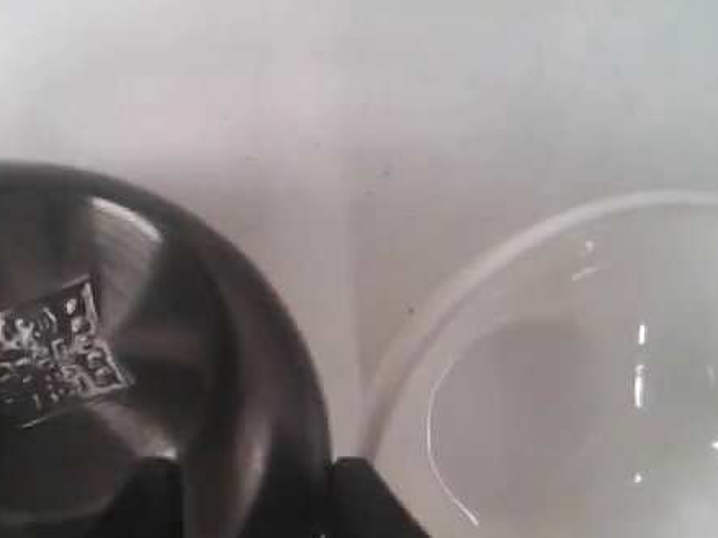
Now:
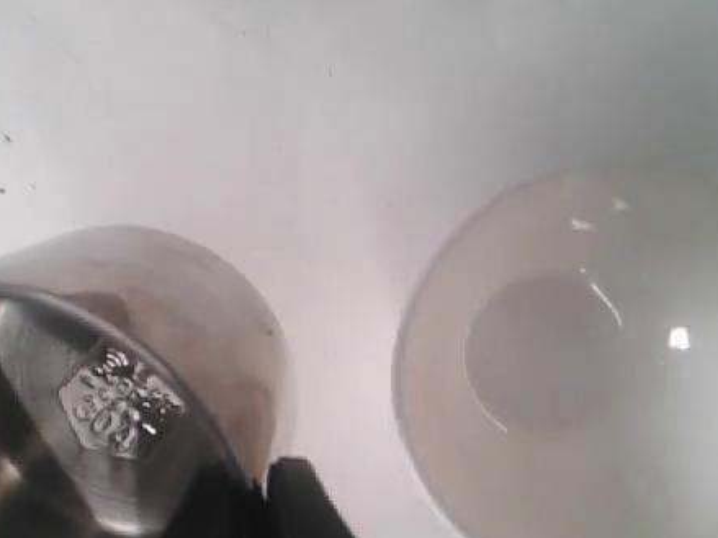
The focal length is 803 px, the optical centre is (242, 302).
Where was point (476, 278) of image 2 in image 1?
[471, 301]
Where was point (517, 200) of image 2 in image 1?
[550, 211]
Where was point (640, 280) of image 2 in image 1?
[659, 354]
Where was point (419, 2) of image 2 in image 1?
out of view
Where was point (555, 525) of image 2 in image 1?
out of view
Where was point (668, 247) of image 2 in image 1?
[701, 322]
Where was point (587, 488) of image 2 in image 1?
out of view
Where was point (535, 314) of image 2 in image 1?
[528, 366]
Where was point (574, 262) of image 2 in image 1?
[593, 312]
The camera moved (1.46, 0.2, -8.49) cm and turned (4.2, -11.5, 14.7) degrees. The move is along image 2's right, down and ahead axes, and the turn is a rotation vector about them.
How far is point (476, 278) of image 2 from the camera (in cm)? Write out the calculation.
Match in image 1: (471, 301)
Lens distortion: small
Without the rotation = (471, 301) rotated by (-4.2, 11.5, -14.7) degrees = (656, 277)
Disparity in x = 656 - 476 = 180 px
Pixels from centre = 656 - 242 = 414 px
Depth = (focal length * move right - pixels from centre * move ahead) / disparity = (803 * 1.46 - 414 * (-8.49)) / 180 = (1172.38 - (-3514.86)) / 180 = 4687.24 / 180 = 26.0 cm
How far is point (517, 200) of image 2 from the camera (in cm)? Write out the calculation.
Match in image 1: (550, 211)
Lens distortion: small
Without the rotation = (550, 211) rotated by (-4.2, 11.5, -14.7) degrees = (717, 160)
Disparity in x = 717 - 517 = 200 px
Pixels from centre = 717 - 242 = 475 px
Depth = (focal length * move right - pixels from centre * move ahead) / disparity = (803 * 1.46 - 475 * (-8.49)) / 200 = (1172.38 - (-4032.75)) / 200 = 5205.13 / 200 = 26.0 cm
